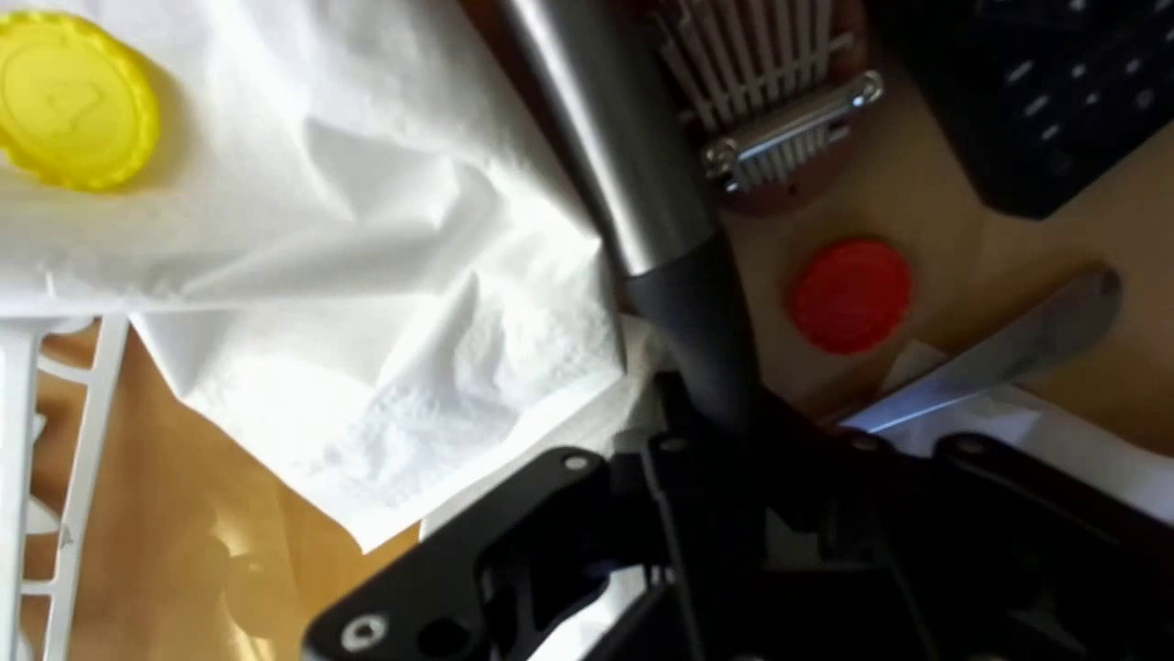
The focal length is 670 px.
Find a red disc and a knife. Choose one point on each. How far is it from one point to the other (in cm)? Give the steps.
Red disc: pixel (849, 294), depth ≈ 17.9 cm
Knife: pixel (1009, 349), depth ≈ 19.2 cm
Offset in the image plane ≈ 5.2 cm
Depth offset = 19.2 - 17.9 = 1.3 cm
Total distance = √(offset in the image plane² + depth offset²) = √(5.2² + 1.3²) = 5.4 cm
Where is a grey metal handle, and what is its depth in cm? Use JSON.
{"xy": [614, 138], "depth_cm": 10.9}
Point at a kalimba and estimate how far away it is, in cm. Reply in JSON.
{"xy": [770, 110], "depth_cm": 14.3}
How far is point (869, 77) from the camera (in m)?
0.141
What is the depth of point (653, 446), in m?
0.127
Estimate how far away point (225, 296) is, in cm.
13.3
